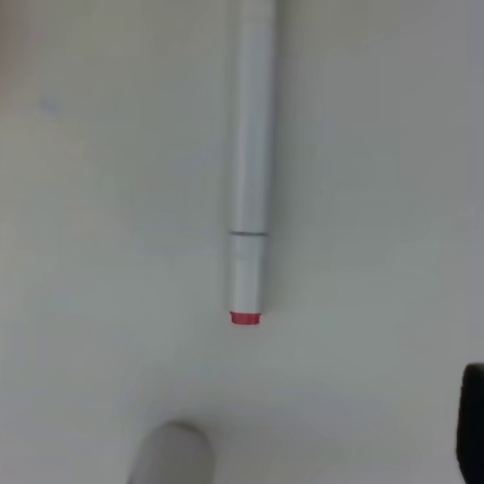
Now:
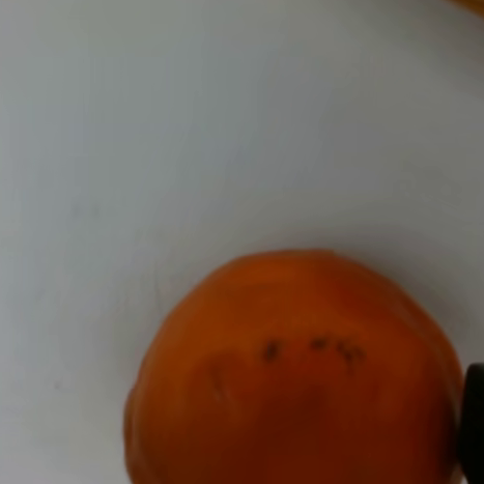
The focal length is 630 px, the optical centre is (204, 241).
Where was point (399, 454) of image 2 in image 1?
out of view
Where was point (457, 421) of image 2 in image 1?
moved
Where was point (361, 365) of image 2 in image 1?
out of view
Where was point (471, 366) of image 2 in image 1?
on the gripper
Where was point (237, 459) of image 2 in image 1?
out of view
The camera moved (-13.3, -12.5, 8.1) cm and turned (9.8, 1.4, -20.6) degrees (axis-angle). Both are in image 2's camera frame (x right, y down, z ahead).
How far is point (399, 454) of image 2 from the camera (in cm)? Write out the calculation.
Same point in image 1: out of view, so can't triangulate
Estimated depth ≈ 11.4 cm
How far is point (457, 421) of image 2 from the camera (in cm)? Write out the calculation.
Same point in image 1: it moved, so can't triangulate
Estimated depth ≈ 12.2 cm
